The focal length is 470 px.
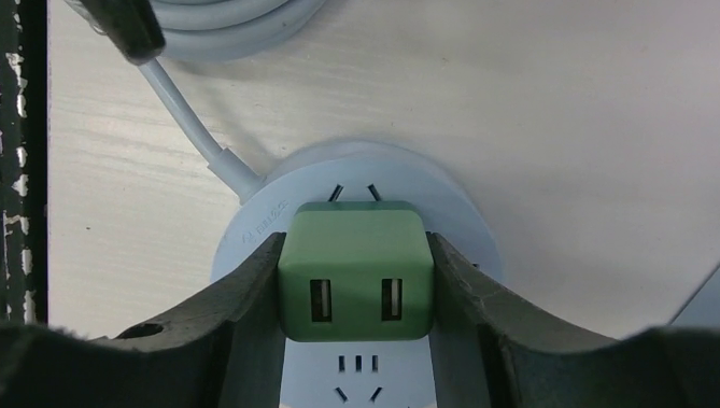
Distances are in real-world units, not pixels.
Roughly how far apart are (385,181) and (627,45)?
109mm

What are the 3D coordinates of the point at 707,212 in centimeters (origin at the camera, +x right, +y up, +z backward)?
(14.6, -0.4, -19.4)

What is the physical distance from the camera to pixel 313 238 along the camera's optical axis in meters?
0.13

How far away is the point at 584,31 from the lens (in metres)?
0.17

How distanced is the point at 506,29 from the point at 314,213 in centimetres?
10.2

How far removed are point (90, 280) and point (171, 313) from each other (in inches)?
5.62

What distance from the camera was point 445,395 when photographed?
11.0cm

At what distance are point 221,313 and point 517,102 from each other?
0.14 metres

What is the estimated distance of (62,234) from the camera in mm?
196

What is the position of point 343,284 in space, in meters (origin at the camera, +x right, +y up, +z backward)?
(-0.004, -0.020, -0.116)

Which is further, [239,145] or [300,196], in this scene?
[239,145]

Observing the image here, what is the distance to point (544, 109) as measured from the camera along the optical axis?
0.594ft

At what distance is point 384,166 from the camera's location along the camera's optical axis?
155 mm

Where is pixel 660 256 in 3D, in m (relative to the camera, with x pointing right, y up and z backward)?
(0.130, -0.023, -0.199)

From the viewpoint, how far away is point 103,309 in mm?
206

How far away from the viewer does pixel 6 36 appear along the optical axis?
17.2 cm

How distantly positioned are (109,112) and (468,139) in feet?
0.47

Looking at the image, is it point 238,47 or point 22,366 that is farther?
point 238,47

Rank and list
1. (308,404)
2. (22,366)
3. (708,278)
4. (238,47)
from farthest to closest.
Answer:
(708,278) > (308,404) > (238,47) > (22,366)

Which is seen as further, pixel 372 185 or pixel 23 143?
pixel 23 143

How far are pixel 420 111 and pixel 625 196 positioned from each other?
9.3cm

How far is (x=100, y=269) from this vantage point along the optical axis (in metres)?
0.20

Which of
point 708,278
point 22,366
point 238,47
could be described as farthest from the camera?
point 708,278
